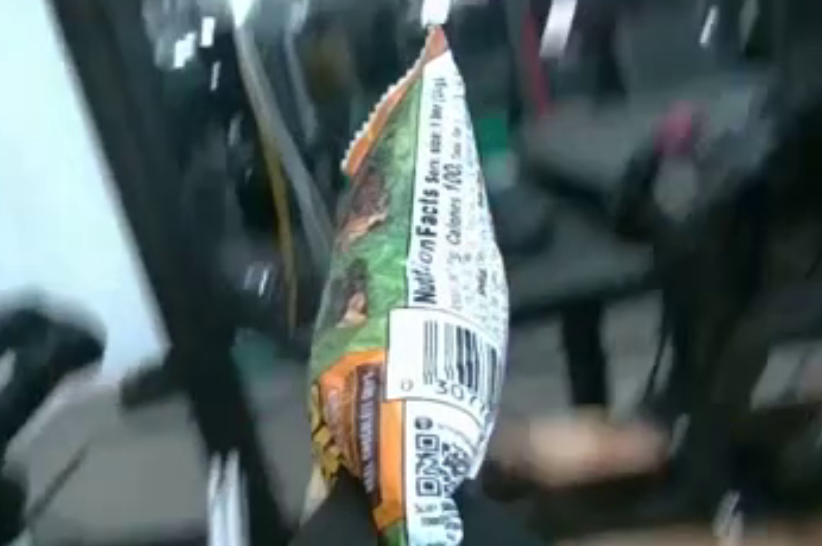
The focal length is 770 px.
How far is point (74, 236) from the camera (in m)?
3.022
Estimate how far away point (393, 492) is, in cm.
9.4
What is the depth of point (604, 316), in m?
0.829
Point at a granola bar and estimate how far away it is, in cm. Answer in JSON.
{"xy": [409, 305], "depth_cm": 10.5}
